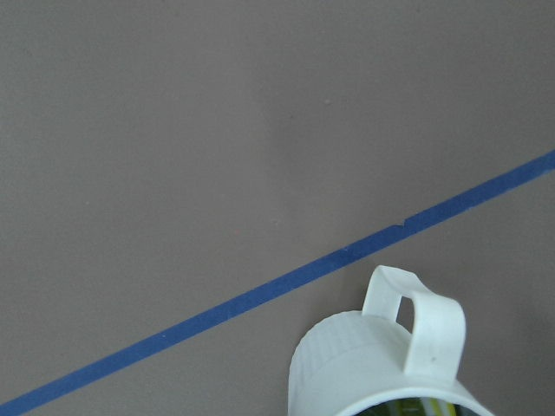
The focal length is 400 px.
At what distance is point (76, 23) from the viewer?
0.214 meters

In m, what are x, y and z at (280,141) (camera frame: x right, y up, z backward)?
(0.001, 0.037, -0.219)

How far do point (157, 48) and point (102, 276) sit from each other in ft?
0.422

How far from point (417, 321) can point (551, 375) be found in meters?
0.147

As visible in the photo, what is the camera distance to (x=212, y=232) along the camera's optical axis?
22.3cm

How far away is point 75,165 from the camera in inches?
8.66

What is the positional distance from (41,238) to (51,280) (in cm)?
2.4

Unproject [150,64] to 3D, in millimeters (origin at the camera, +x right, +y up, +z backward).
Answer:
(-68, 78, -216)

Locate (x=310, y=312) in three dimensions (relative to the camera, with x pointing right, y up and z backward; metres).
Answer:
(0.018, -0.057, -0.227)

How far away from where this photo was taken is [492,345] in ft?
0.748

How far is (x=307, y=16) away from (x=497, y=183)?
137 millimetres

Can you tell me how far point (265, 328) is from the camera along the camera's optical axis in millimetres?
227

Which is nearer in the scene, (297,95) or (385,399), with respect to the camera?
(385,399)

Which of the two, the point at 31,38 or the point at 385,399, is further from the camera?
the point at 31,38

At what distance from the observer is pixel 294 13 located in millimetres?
213

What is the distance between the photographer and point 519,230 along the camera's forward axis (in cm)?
22.3

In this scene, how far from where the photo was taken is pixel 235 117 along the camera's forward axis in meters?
0.218

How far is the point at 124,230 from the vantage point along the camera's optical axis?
0.223m

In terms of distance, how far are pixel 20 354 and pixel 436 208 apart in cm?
24.8

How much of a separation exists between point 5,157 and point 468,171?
0.830ft
